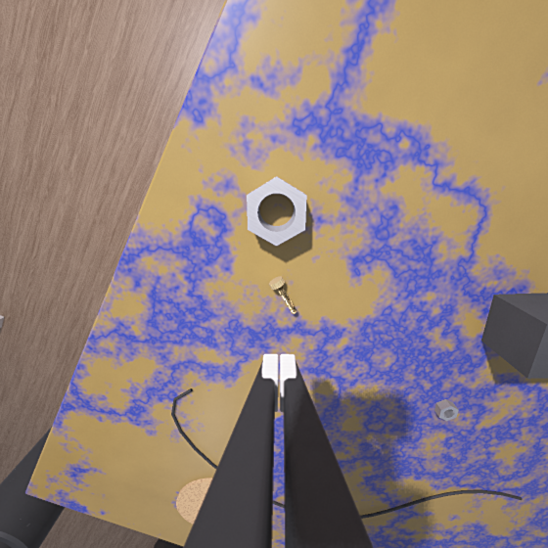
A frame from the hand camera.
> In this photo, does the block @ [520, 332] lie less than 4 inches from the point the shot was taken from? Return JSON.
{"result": false}
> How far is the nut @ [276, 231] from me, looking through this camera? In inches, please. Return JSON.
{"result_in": 7.1}
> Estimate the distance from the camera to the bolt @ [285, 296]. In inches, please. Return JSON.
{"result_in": 8.3}
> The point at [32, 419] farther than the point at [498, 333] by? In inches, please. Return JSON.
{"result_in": 51.6}
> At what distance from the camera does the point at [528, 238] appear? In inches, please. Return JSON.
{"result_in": 7.9}
